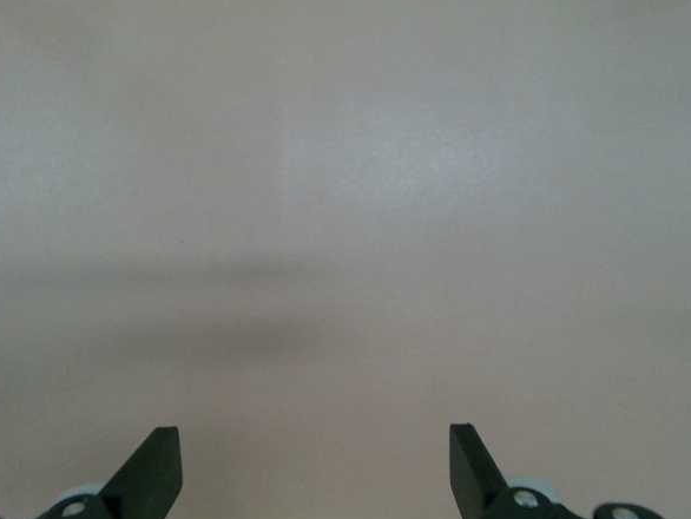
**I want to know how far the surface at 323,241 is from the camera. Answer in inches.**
24.0 in.

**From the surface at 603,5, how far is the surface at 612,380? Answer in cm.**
50.0 cm.

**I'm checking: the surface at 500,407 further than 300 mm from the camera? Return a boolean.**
True

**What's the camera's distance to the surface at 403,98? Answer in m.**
0.587 m.

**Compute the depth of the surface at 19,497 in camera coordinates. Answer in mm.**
653 mm.

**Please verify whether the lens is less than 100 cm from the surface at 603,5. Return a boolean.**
True

